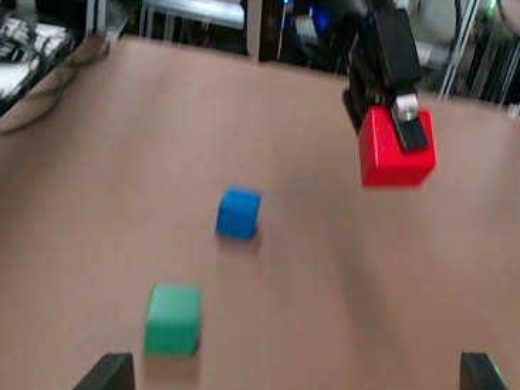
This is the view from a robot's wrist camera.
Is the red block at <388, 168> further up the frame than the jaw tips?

Yes.

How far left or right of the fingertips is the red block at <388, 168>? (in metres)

About 0.057 metres right.

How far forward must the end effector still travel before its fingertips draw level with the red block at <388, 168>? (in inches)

I'd say 12.7 inches.

